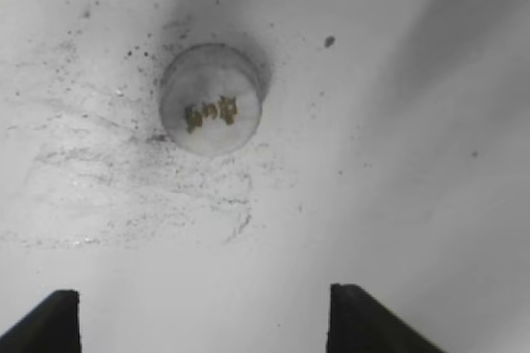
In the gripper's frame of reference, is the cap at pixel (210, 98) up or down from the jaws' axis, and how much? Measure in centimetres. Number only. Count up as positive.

5

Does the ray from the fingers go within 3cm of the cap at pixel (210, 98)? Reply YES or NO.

NO

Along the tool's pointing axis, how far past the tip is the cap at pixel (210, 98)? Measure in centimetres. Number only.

4

